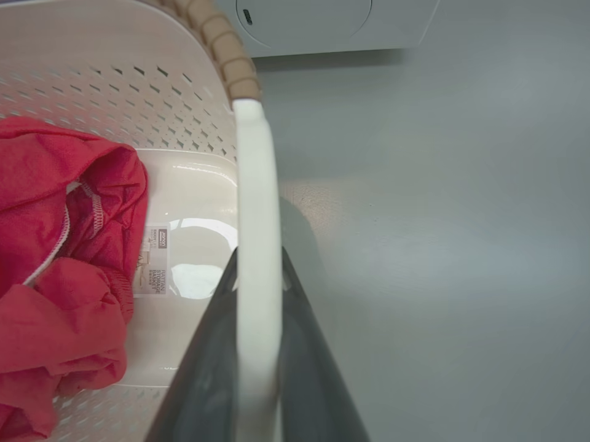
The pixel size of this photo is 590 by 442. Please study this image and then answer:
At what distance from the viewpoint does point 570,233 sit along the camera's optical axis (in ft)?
0.81

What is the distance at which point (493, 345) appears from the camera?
0.23 metres

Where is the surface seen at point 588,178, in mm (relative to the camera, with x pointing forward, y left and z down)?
(255, -236, -34)

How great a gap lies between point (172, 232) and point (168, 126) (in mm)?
77

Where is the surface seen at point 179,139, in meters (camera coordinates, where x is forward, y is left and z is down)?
(0.208, 0.080, -0.057)

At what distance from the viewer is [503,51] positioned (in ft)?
0.90

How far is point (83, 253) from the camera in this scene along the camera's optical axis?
0.19 m

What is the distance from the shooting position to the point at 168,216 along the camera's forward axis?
0.23m

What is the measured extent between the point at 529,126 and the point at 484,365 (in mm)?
197

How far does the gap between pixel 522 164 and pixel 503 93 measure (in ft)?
0.21

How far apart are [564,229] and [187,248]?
11.63 inches

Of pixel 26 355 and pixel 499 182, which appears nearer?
pixel 26 355

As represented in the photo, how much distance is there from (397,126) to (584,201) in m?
0.16

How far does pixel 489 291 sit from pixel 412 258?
0.210 feet

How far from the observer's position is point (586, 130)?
0.26m

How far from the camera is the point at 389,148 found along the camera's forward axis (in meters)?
0.26

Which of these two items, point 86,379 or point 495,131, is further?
point 495,131

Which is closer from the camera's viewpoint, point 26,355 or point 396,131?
point 26,355

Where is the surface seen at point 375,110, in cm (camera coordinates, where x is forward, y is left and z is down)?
(26.6, -6.7, -9.2)

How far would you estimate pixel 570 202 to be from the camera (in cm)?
25.1

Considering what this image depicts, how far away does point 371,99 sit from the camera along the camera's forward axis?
0.27 meters
